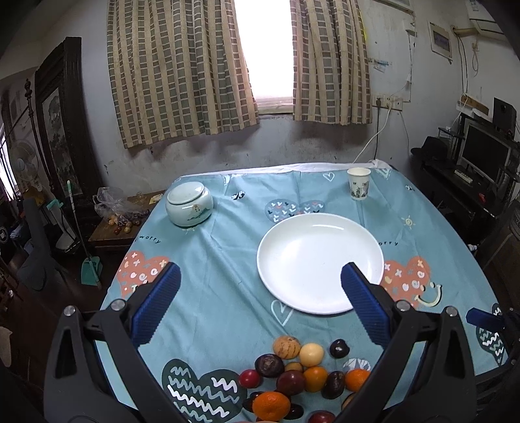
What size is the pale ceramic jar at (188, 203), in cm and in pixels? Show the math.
Actual size ~ 13.0 cm
Endpoints: (167, 214), (210, 193)
Size in the image = sqrt((210 - 167)**2 + (214 - 193)**2) = 48 px
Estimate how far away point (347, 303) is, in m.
0.290
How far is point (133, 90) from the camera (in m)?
0.862
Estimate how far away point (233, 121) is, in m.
0.971
